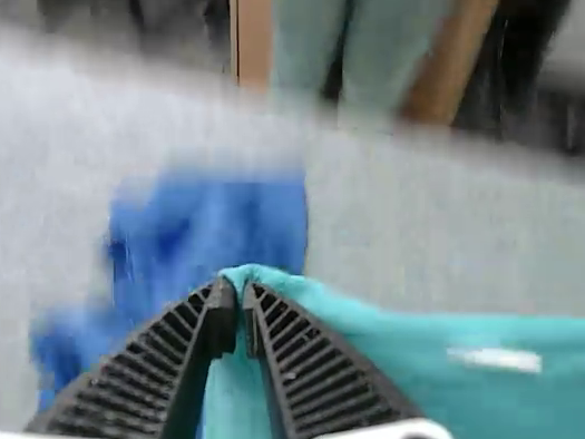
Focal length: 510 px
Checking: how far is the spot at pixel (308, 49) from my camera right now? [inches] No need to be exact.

Approx. 34 inches.

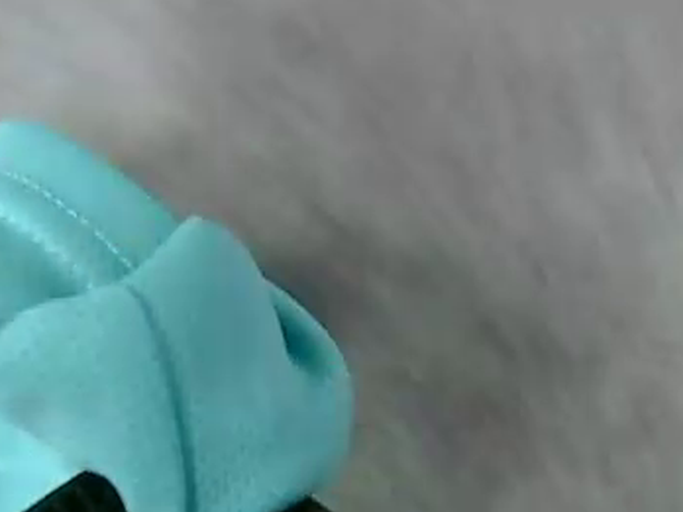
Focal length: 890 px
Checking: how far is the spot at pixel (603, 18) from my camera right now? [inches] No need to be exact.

Approx. 10 inches.

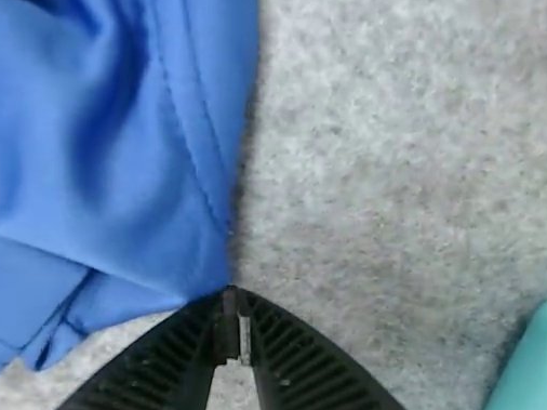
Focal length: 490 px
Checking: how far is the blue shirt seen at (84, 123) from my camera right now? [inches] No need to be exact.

Approx. 3 inches.

